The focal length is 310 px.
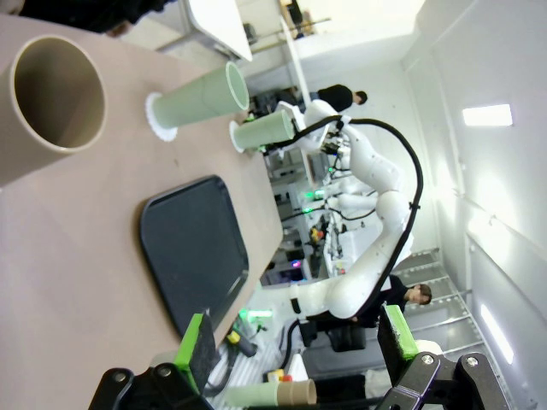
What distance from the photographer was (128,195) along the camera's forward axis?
0.43 m

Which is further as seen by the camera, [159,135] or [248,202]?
[248,202]

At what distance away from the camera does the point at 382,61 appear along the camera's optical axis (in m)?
4.26

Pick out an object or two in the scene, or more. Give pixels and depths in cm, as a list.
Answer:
- brown cup (48, 102): 20.0 cm

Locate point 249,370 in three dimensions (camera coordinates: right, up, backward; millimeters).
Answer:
(-78, -540, -963)

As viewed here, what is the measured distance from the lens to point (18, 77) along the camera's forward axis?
0.16 metres

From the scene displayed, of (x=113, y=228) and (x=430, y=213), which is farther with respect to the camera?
(x=430, y=213)

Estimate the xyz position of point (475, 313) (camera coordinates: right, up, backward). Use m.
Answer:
(2.753, -1.396, -3.469)

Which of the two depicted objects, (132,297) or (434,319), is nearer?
(132,297)

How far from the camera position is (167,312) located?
1.483ft

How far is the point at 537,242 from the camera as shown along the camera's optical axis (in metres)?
1.99

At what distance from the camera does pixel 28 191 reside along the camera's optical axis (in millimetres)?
261

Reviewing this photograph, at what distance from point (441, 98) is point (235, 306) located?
3882 millimetres

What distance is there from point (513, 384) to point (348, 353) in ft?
6.81

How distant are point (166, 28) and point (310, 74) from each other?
2.56 metres

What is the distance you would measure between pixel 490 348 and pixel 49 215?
4294 mm

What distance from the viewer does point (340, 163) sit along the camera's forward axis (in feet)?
8.15

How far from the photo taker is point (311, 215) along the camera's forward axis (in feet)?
7.98
